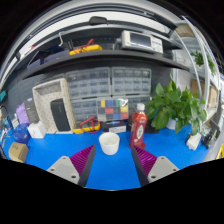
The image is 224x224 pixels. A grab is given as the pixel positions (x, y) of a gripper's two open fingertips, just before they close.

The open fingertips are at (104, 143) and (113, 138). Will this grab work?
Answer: No

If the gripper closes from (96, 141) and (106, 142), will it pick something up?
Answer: Yes

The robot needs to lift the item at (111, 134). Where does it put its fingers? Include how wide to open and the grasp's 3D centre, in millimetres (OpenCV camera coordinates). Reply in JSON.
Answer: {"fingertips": [[99, 146], [119, 147]], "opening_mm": 90, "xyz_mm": [-14, 155, 357]}

